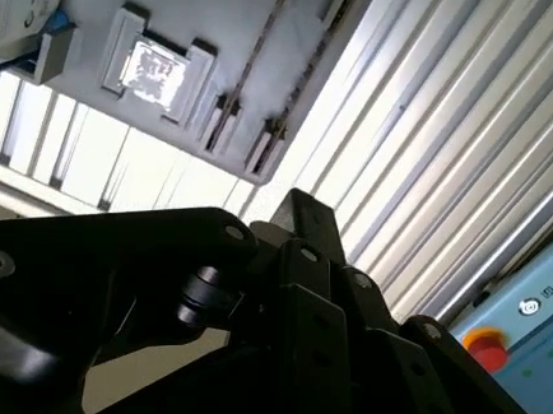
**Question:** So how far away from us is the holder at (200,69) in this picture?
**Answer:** approx. 13.2 in

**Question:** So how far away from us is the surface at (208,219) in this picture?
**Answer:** approx. 4.4 in

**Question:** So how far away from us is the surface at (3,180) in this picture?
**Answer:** approx. 15.3 in

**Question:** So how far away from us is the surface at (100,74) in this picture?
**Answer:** approx. 13.2 in

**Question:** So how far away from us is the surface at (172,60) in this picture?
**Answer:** approx. 12.9 in

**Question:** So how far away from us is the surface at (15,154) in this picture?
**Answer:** approx. 14.9 in

